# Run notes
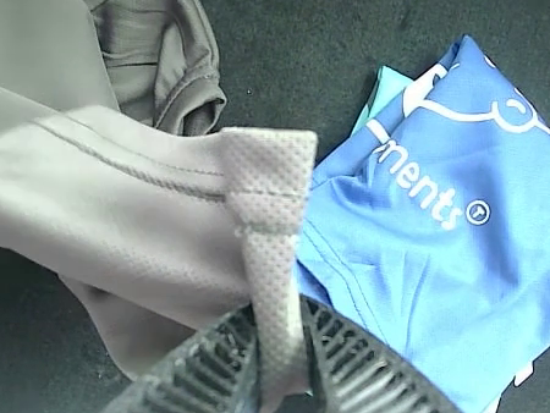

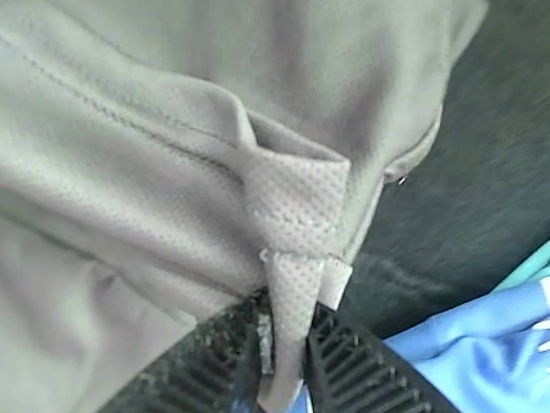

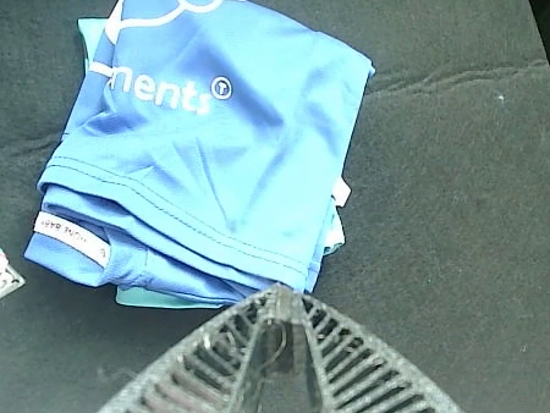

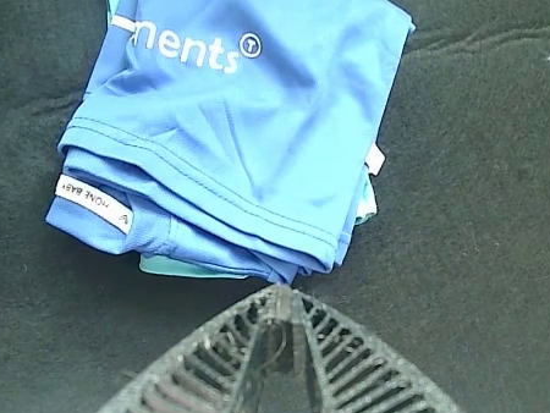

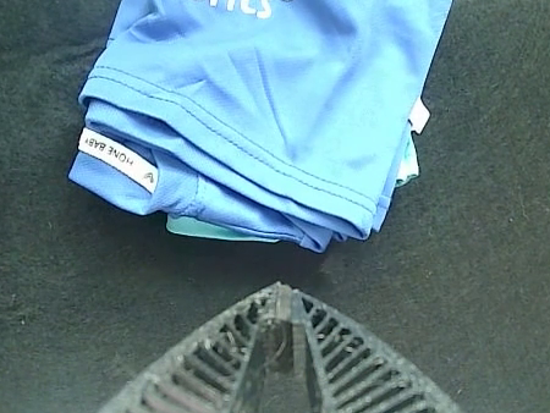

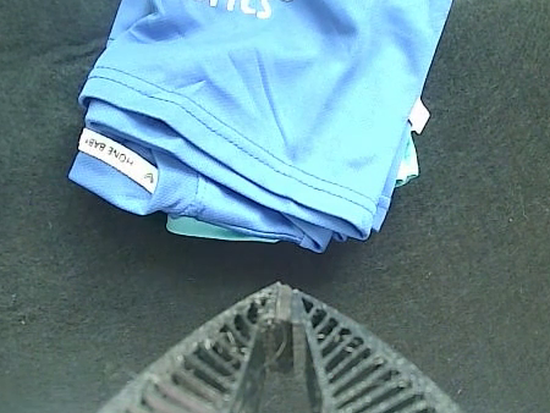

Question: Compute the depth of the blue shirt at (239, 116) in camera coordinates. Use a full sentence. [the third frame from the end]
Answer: The depth of the blue shirt at (239, 116) is 30.4 cm.

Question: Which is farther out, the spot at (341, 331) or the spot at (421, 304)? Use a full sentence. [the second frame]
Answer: Looking at the spot at (341, 331) and the spot at (421, 304), the one further back is the spot at (421, 304).

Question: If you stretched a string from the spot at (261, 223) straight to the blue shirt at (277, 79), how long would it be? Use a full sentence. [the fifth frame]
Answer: From the spot at (261, 223) to the blue shirt at (277, 79) it is 7.2 cm.

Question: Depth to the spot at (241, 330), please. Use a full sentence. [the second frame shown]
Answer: The spot at (241, 330) sits 11.7 cm from the camera.

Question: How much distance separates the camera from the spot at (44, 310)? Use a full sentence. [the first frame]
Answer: From where the picture was taken, the spot at (44, 310) is about 28.2 cm away.

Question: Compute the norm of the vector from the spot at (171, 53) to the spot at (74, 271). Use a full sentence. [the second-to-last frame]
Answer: Measured point to point, the spot at (171, 53) and the spot at (74, 271) are 12.2 cm apart.

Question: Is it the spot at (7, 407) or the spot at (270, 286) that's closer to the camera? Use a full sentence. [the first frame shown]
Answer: Weighing the spot at (7, 407) against the spot at (270, 286) for camera distance, the nearer is the spot at (270, 286).

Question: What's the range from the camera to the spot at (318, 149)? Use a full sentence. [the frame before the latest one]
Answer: From where the picture was taken, the spot at (318, 149) is about 28.3 cm away.

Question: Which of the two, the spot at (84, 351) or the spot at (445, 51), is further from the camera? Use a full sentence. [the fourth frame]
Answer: Of the spot at (84, 351) and the spot at (445, 51), the one with the larger depth is the spot at (445, 51).

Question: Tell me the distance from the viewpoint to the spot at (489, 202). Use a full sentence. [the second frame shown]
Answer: In camera coordinates, the spot at (489, 202) has a depth of 21.5 cm.

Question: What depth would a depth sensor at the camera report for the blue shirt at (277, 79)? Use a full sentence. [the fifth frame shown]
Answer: The depth at the blue shirt at (277, 79) is 27.8 cm.

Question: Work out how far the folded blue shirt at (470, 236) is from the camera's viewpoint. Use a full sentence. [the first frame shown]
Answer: The camera is separated from the folded blue shirt at (470, 236) by 29.3 cm.

